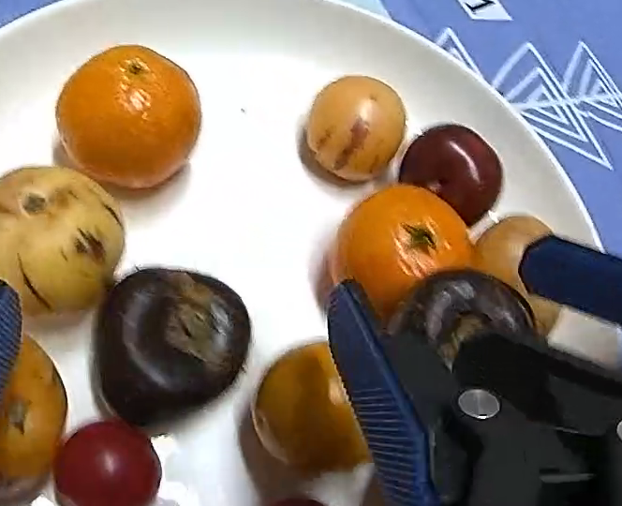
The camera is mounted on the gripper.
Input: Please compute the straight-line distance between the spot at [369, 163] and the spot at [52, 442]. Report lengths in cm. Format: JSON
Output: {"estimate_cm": 14.0}
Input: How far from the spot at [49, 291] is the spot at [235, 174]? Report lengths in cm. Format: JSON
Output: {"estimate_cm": 9.2}
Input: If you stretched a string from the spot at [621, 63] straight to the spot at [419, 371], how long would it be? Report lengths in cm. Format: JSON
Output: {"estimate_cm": 36.7}
